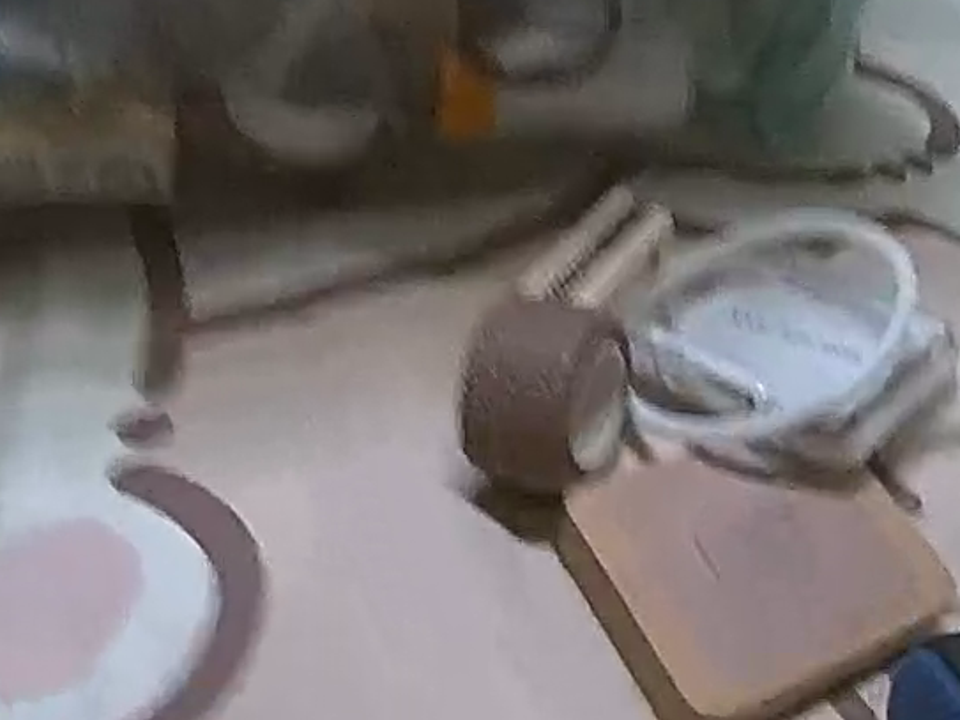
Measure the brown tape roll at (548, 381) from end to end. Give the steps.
True span ≈ 4.3 cm
Opposite edges: (530, 495), (559, 300)
Span in pixels = √((559 - 530)² + (495 - 300)²) = 197 px
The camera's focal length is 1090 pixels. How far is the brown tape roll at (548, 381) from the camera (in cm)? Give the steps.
Depth = focal length × true span / span in pixels = 1090 × 4.3 / 197 = 23.8 cm
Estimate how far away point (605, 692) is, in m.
0.21
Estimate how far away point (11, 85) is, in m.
0.27
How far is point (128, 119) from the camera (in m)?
0.29
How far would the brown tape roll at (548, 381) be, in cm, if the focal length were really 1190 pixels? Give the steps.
Depth = focal length × true span / span in pixels = 1190 × 4.3 / 197 = 26.0 cm
